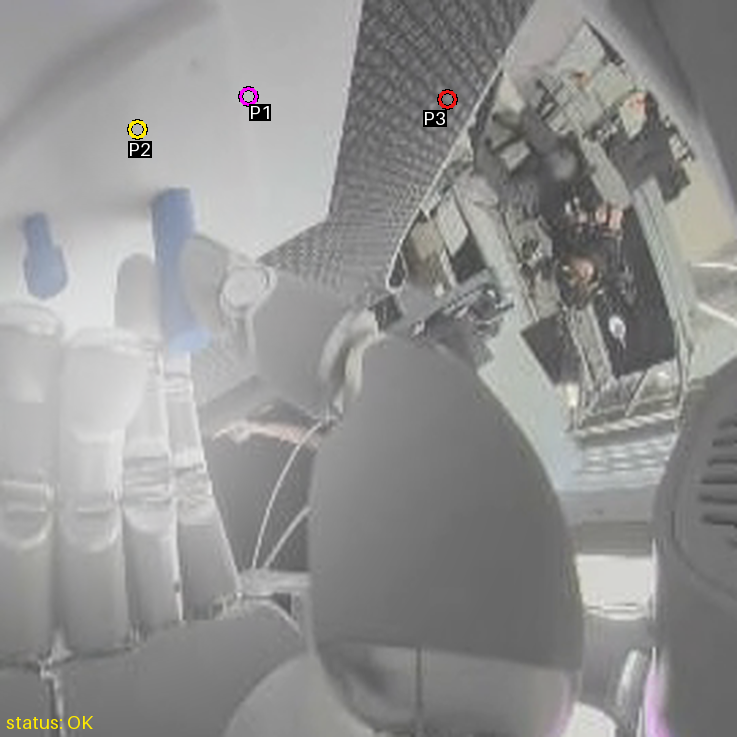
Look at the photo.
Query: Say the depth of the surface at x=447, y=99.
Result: Around 0.20 m.
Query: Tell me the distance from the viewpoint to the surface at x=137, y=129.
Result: Around 0.08 m.
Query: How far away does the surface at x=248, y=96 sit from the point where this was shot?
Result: Around 0.11 m.
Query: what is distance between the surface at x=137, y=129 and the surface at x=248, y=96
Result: Around 0.04 m.
